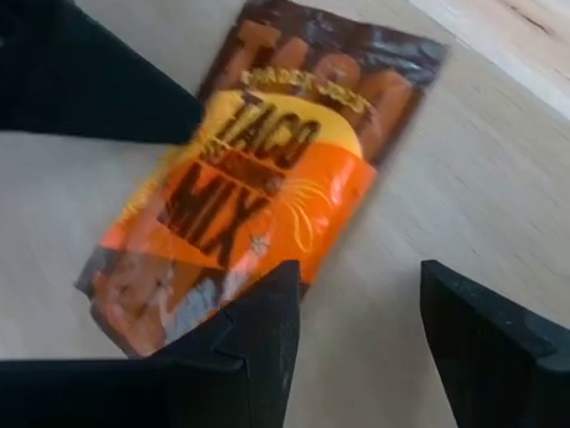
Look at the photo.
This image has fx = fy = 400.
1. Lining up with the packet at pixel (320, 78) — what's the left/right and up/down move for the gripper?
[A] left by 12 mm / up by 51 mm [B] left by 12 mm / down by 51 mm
[A]
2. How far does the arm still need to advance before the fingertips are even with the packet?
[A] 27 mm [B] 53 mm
[A]
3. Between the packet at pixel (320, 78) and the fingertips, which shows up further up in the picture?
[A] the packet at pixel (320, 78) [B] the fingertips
[A]
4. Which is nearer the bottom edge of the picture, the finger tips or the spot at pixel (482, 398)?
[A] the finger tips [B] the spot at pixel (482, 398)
[B]
